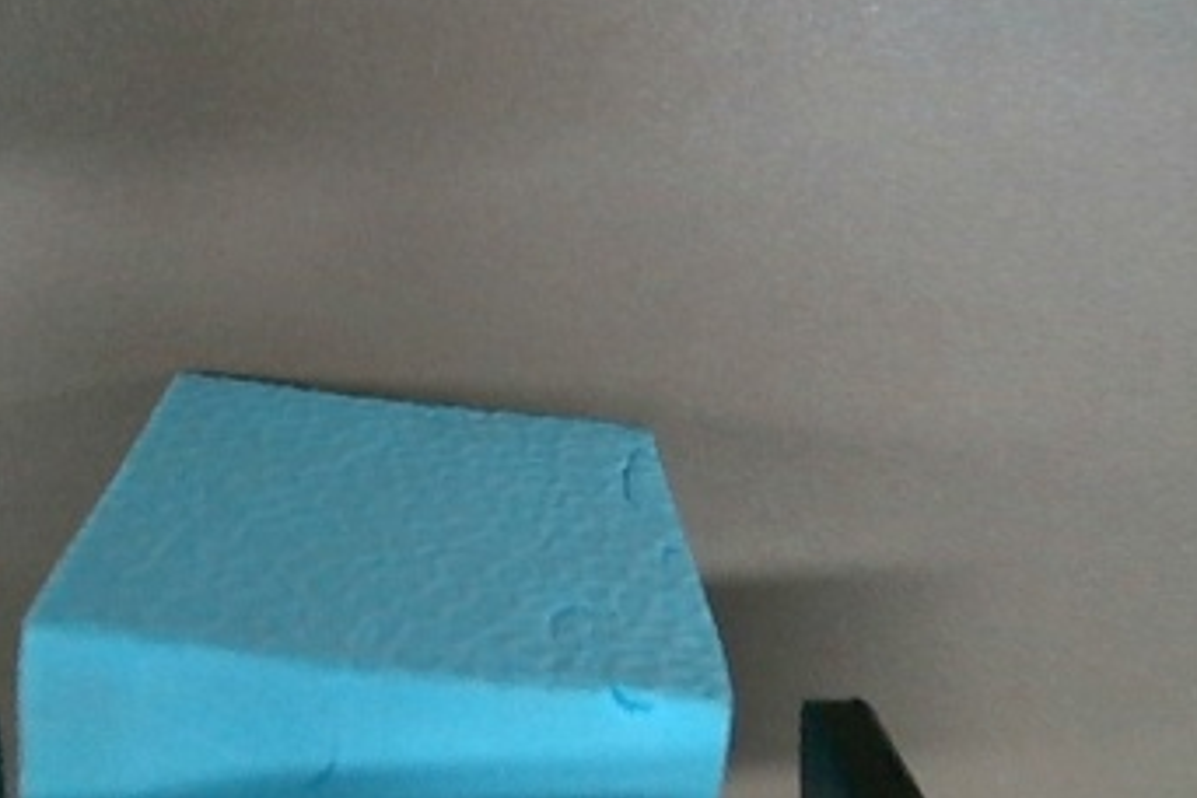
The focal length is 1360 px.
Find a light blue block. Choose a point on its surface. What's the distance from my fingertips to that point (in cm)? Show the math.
Where the fingertips would meet: at (406, 722), depth ≈ 16.4 cm
Light blue block: at (372, 677), depth ≈ 11.1 cm
Ahead = object depth - fingertip depth = 11.1 - 16.4 = -5.3 cm
Right of the fingertips ≈ 0.1 cm
Down from the fingertips ≈ -2.3 cm
Total distance = √(ahead² + right² + down²) = √((-5.3)² + 0.1² + (-2.3)²) = 5.8 cm
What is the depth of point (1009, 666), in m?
0.175
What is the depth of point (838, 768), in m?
0.133
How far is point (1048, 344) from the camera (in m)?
0.164
